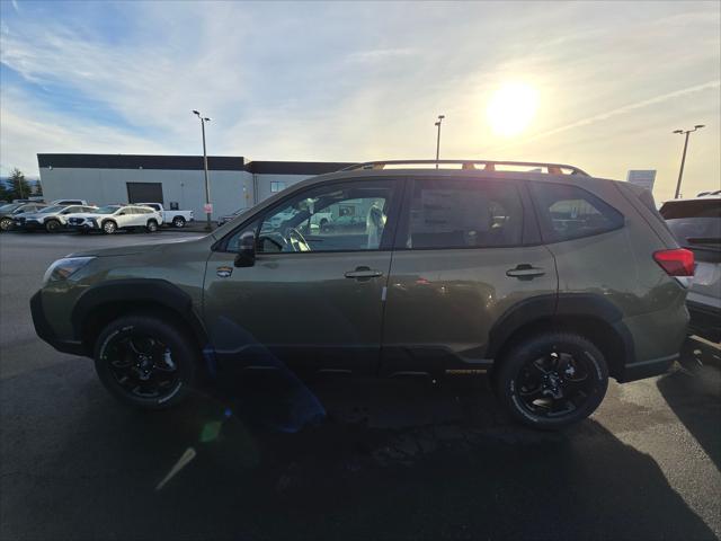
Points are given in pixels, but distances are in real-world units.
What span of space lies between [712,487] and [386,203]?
2789 millimetres

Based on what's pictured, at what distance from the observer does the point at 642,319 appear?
2.44 m

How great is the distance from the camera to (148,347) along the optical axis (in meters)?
2.73

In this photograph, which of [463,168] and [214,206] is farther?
[214,206]

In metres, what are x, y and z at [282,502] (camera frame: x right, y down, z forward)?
(-0.46, 1.36, 1.96)

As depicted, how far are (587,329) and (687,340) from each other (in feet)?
10.2

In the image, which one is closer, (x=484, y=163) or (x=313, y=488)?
(x=313, y=488)

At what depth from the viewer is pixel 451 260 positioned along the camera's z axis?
7.79 feet

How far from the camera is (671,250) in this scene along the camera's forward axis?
2434 millimetres

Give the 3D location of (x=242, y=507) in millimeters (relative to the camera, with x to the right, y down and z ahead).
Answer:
(-678, 1366, 1918)

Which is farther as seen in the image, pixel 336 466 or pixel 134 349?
pixel 134 349

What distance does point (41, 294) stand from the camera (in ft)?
8.81

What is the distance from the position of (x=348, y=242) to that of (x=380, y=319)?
0.63m

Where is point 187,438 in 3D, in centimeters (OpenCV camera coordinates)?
(-128, 125, 247)

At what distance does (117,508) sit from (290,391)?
1.42m

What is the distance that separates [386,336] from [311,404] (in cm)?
103

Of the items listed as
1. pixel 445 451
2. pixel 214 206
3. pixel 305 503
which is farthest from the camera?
pixel 214 206

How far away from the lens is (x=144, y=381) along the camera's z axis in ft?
9.08

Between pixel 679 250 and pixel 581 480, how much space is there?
1.78 m

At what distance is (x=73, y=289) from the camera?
261cm

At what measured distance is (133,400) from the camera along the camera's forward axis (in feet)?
8.98

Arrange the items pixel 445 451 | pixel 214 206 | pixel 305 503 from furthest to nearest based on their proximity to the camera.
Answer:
1. pixel 214 206
2. pixel 445 451
3. pixel 305 503

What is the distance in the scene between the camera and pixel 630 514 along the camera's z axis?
6.26 ft
